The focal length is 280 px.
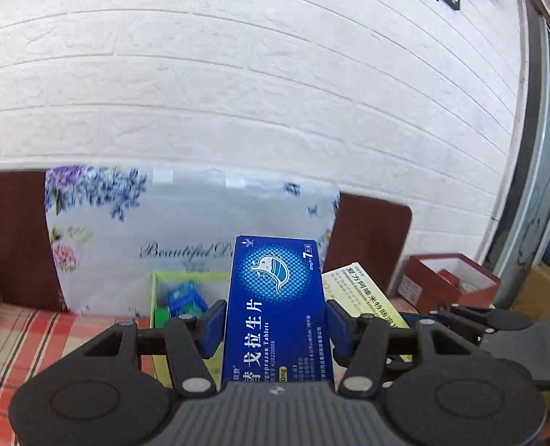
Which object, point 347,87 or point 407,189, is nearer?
point 347,87

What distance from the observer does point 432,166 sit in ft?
1.84

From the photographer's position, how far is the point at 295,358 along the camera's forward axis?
0.12 metres

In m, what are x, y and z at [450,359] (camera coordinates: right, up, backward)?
(0.050, -0.038, -0.059)

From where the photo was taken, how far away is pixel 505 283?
101.9 cm

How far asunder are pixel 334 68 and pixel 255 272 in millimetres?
404

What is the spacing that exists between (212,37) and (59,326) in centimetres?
52.6

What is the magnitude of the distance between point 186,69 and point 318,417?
418mm

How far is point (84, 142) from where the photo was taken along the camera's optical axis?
0.32 meters

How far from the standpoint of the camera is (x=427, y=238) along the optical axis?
646mm

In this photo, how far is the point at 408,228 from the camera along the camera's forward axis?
0.57 m

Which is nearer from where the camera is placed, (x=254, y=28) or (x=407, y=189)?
(x=254, y=28)

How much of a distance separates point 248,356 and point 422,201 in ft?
2.00

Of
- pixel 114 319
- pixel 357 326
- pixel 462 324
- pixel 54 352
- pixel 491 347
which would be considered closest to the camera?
pixel 357 326

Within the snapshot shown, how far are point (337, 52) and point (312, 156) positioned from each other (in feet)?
0.64

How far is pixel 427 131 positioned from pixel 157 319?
0.63 meters

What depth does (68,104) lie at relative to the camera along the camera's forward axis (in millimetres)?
291

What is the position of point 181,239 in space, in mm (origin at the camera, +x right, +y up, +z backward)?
(-145, -24, -408)

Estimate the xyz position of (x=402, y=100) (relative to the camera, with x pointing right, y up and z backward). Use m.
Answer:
(0.256, 0.251, -0.470)

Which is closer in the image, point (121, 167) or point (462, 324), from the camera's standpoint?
point (462, 324)

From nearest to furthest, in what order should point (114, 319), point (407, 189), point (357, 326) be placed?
1. point (357, 326)
2. point (114, 319)
3. point (407, 189)

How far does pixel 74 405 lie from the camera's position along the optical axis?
39mm

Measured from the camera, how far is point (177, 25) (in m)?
0.30
